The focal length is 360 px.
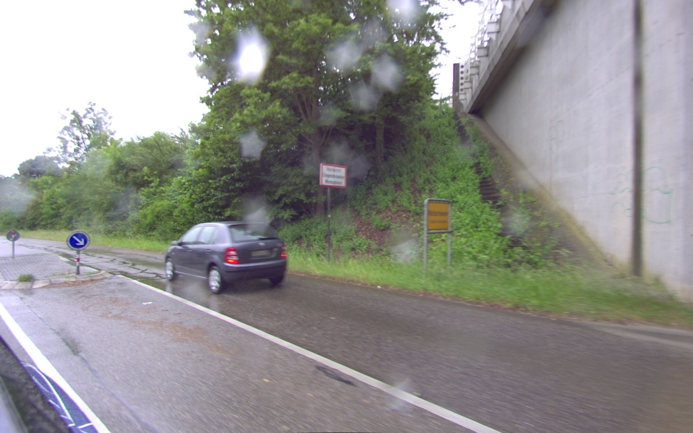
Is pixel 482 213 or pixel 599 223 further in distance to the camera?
pixel 482 213

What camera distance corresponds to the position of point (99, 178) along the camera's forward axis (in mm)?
28768

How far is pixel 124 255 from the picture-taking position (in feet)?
57.1

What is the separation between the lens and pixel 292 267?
6.81 meters

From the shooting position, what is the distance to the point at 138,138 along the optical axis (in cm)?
2703

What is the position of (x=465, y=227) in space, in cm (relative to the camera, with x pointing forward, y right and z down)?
(1007, 349, 34)

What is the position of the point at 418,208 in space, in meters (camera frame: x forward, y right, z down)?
(13.31, 2.88, -0.26)

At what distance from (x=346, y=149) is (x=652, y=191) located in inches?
482

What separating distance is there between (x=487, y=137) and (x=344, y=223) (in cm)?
950

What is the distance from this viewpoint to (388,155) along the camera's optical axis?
20.2 metres

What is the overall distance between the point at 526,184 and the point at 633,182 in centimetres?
524

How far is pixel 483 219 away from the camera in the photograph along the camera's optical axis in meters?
9.80

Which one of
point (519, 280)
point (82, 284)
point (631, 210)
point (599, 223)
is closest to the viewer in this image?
point (519, 280)

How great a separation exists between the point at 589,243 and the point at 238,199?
12.4 m

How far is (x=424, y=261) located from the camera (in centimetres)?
918

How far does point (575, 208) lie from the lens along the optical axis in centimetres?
960

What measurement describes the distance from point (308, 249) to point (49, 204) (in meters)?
47.6

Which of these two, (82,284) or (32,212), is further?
(32,212)

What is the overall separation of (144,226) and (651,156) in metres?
22.8

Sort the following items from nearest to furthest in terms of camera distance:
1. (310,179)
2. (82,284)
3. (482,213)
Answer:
(82,284), (482,213), (310,179)

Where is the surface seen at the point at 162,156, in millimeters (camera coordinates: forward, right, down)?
(24164, -11989, -3826)

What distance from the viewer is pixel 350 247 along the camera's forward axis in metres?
12.2
